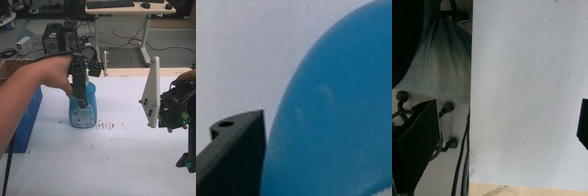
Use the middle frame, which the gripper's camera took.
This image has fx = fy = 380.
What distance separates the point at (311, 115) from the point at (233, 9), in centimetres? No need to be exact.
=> 16 centimetres
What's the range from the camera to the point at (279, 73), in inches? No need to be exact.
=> 9 inches
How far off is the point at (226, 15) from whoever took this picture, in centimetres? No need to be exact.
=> 22 centimetres
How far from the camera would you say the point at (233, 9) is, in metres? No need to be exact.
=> 0.22 metres
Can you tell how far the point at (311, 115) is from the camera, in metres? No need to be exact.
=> 0.08 metres
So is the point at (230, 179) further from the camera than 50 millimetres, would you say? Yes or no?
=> yes
